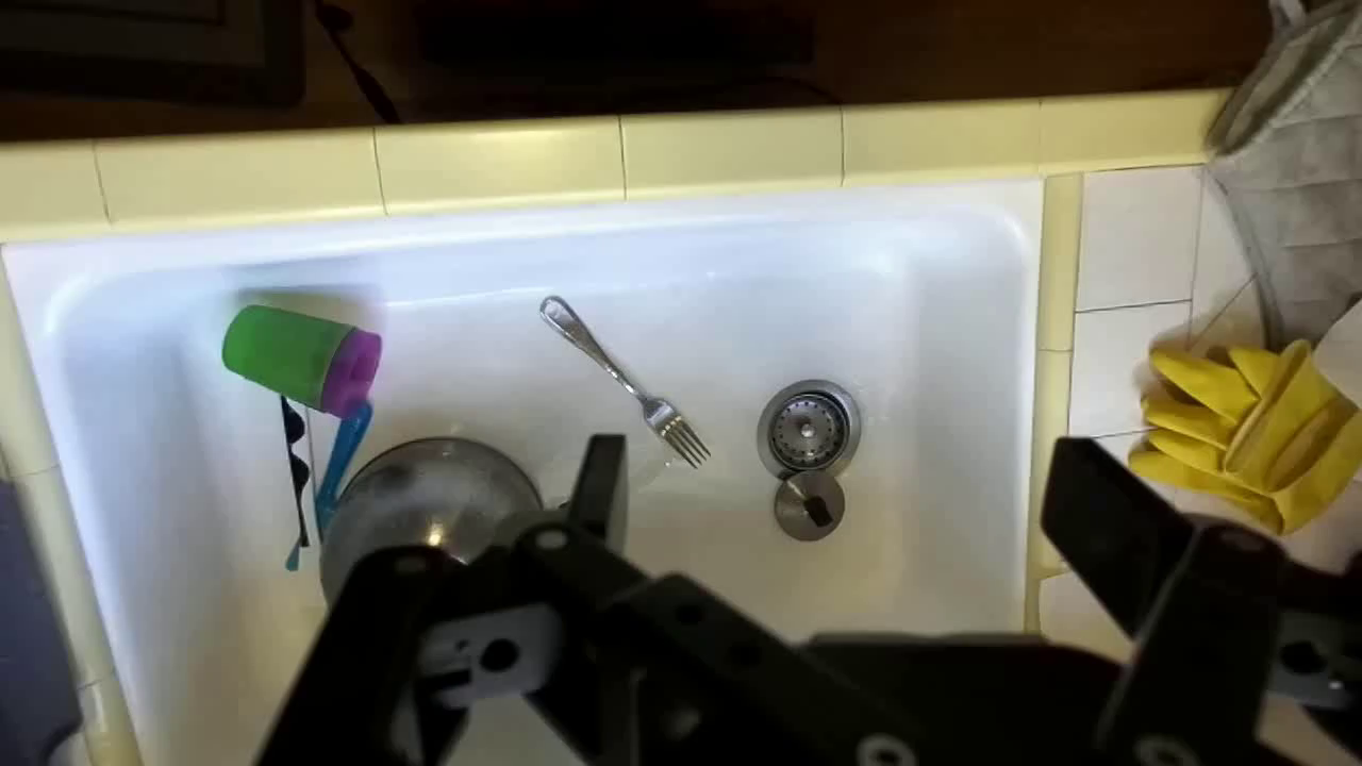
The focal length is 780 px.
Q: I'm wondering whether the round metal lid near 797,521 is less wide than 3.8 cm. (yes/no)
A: No
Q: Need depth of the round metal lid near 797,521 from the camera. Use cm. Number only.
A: 80.6
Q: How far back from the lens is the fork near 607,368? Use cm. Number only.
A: 73.4
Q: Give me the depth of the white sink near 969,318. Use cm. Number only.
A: 72.3
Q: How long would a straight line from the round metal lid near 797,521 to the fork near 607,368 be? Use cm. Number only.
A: 25.6
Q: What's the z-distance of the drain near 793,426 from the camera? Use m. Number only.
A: 0.792
